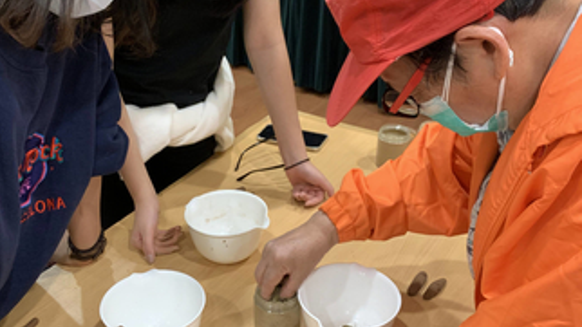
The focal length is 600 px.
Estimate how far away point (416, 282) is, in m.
1.092
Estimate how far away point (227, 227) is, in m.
1.274
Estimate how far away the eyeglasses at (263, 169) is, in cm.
149.1
